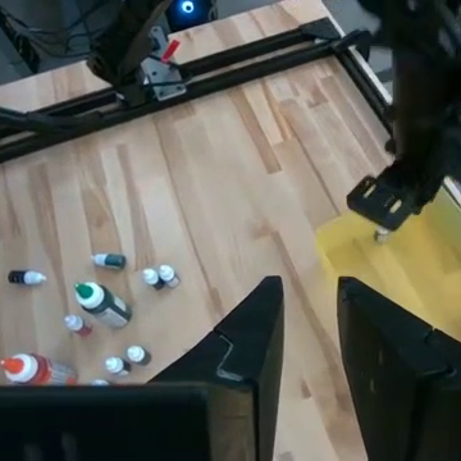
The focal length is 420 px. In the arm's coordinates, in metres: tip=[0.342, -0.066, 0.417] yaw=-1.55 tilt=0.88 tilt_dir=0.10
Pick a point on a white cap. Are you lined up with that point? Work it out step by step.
White cap: pixel (136, 354)
Where the gripper would land if it went straight down: (325, 427)
Offset right in the image ≈ -0.220 m
Offset up in the image ≈ 0.078 m
Image right, in the arm's axes = (cos(yaw), sin(yaw)) = (cos(-1.55), sin(-1.55)) = (0.021, -1.000)
Image up, in the arm's axes = (-sin(yaw), cos(yaw)) = (1.000, 0.021)
Move = offset right × image right + offset up × image up = -0.220 × (0.021, -1.000) + 0.078 × (1.000, 0.021) = (0.073, 0.222) m
Target = tip + move = (0.342, -0.066) + (0.073, 0.222) = (0.415, 0.156) m
Distance to move = √(0.073² + 0.222²) = 0.234 m
Lined up (within 0.02 m)? 0.234 ≥ 0.02, so no
